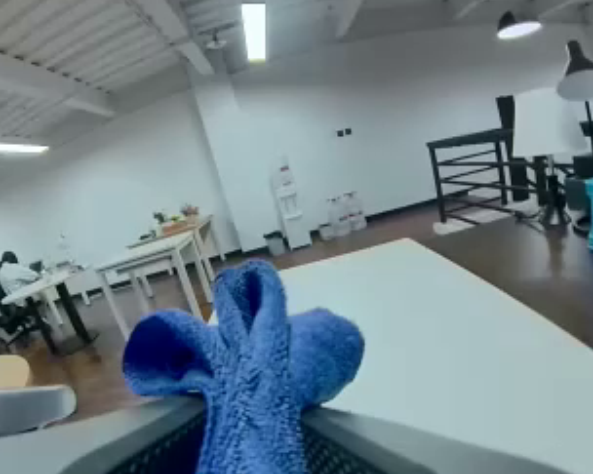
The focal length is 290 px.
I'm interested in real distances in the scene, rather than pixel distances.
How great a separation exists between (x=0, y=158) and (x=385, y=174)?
6.20 meters

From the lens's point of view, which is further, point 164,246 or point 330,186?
point 330,186

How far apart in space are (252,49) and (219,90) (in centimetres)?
117.4

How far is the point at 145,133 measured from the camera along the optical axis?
376.7 cm

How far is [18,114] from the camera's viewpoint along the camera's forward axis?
8.727ft

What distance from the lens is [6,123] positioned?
2681 millimetres

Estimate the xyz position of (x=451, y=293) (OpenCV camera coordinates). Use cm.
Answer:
(30.7, 10.8, 55.1)

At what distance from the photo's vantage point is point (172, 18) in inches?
83.49

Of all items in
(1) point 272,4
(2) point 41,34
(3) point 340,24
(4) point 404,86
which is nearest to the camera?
(2) point 41,34

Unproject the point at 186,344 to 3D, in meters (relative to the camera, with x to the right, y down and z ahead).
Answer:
(-0.040, 0.040, 0.099)

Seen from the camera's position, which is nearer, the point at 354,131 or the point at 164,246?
the point at 164,246

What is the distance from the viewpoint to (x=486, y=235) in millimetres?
783

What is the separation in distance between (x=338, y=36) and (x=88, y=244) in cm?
478.0

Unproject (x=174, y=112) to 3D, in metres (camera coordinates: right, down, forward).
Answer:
(-1.694, -1.808, 3.782)

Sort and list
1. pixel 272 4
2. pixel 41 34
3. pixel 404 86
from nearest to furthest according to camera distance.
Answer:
1. pixel 41 34
2. pixel 272 4
3. pixel 404 86

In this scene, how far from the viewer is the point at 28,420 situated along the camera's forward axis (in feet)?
0.53

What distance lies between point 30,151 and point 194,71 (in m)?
2.44

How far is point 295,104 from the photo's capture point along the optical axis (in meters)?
3.92

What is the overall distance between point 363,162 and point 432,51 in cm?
193.6

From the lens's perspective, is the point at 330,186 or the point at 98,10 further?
the point at 330,186

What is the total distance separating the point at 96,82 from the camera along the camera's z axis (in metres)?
3.07

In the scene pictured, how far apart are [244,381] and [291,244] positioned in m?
3.94

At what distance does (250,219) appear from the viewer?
162.32 inches
